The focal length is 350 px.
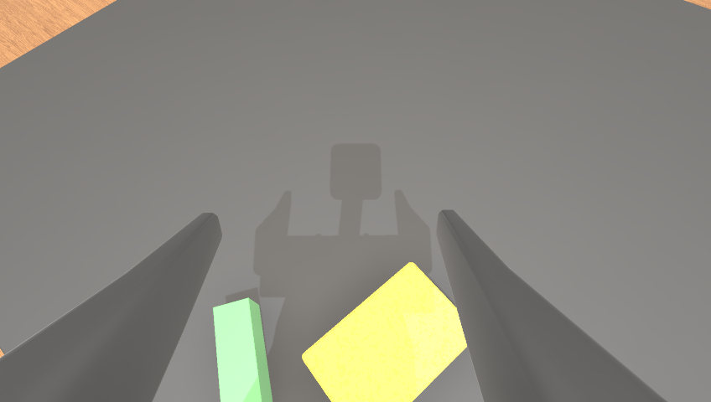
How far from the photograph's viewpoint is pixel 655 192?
12.74 inches

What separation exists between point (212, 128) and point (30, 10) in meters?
2.034

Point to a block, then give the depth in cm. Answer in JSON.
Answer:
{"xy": [241, 353], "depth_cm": 24.5}

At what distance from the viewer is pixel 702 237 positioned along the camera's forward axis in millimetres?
302

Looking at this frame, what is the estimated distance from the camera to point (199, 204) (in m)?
0.335

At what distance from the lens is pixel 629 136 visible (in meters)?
0.353

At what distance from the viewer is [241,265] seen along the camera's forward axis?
0.305m

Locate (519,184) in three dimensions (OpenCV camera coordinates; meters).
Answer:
(0.156, -0.016, 0.332)

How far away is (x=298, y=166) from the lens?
0.351 metres

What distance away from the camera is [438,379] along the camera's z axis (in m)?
0.259

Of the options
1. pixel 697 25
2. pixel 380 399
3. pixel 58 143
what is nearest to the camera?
pixel 380 399

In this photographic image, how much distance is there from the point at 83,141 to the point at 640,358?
0.550 metres

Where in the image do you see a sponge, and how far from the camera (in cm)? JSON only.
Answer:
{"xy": [389, 342], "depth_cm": 23.6}

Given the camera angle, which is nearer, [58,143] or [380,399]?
[380,399]

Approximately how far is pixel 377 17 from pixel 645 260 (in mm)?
394

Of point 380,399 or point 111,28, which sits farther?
point 111,28

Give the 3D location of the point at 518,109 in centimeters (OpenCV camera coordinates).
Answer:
(17.5, -9.9, 37.4)

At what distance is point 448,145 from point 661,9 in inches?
13.95

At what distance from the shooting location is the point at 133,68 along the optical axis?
16.73 inches
